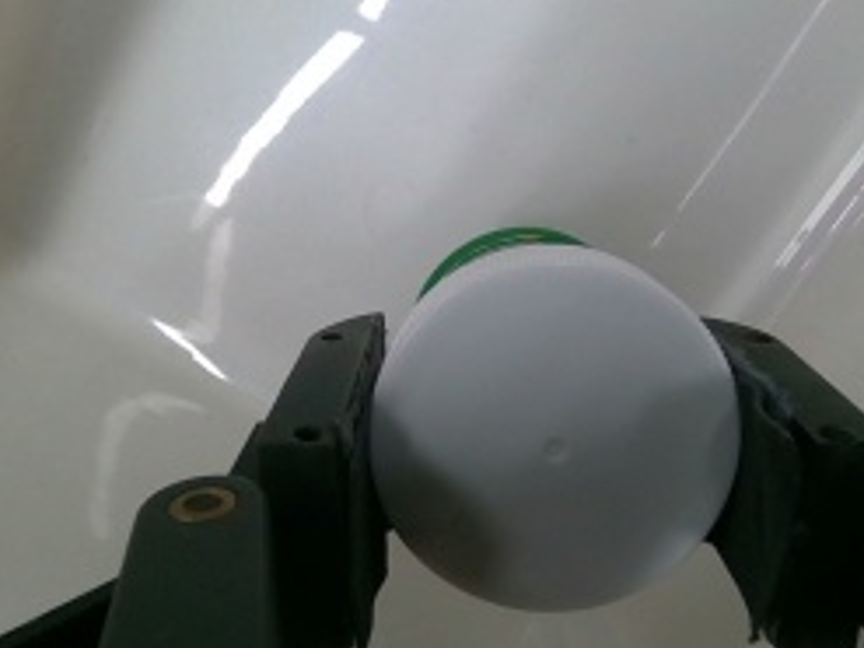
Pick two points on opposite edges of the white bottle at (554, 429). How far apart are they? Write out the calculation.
Actual span ~ 4.3 cm
Edge pixels: (372, 429), (736, 429)
Span in pixels = 736 - 372 = 364 px
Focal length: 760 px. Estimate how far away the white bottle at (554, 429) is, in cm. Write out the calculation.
Depth = focal length * actual span / span in pixels = 760 * 4.3 / 364 = 9.0 cm
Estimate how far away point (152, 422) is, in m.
0.162
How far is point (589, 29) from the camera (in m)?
0.140
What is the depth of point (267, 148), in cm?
14.9
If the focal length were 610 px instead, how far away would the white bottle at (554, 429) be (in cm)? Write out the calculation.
Depth = focal length * actual span / span in pixels = 610 * 4.3 / 364 = 7.2 cm
